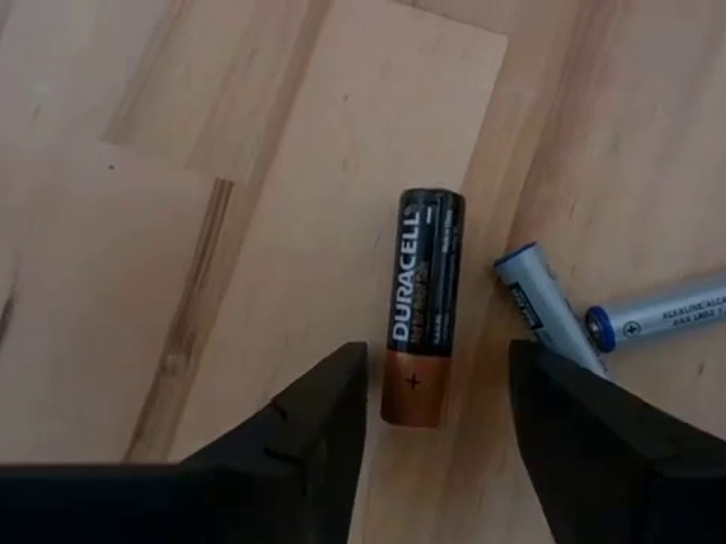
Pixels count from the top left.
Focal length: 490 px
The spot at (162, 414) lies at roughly 4.3in from the camera.
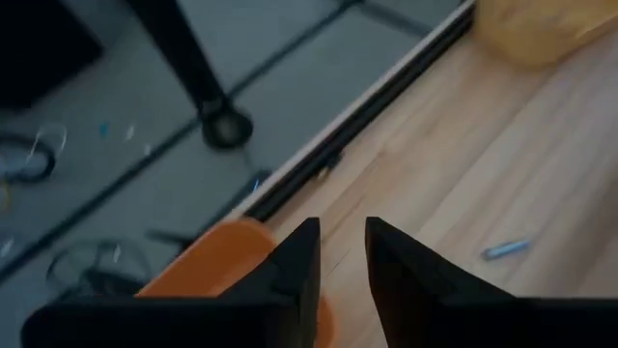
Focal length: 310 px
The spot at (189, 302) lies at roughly 1.4in from the camera.
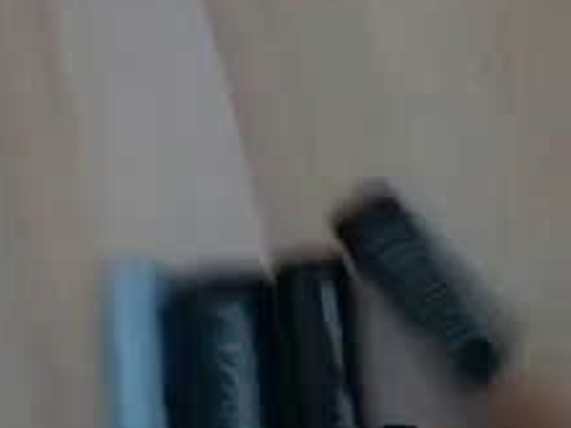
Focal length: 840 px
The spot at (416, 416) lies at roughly 4.3in from the camera.
